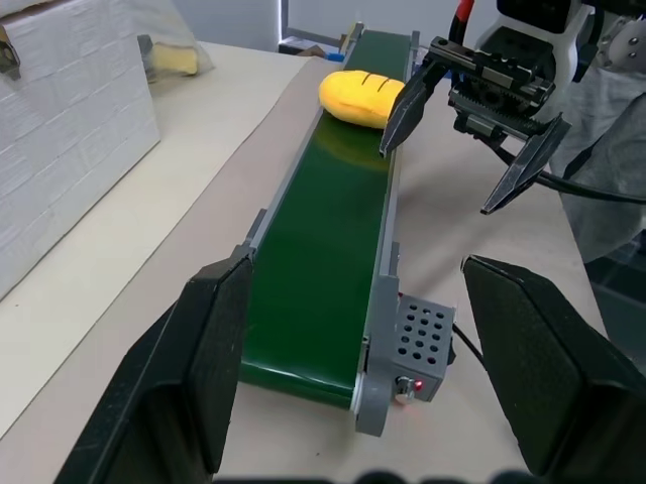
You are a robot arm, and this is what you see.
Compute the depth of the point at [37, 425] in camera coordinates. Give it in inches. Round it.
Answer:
Maybe 9in.
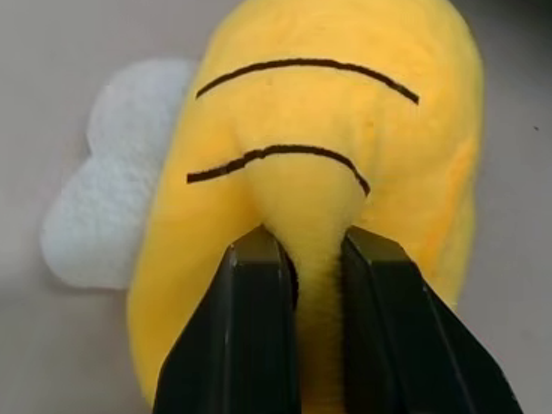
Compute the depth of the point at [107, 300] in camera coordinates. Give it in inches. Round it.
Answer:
Maybe 5in.
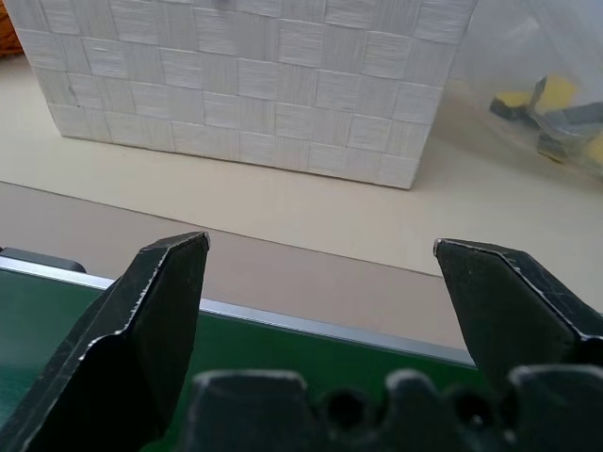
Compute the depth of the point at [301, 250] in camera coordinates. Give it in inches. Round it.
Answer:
Maybe 10in.
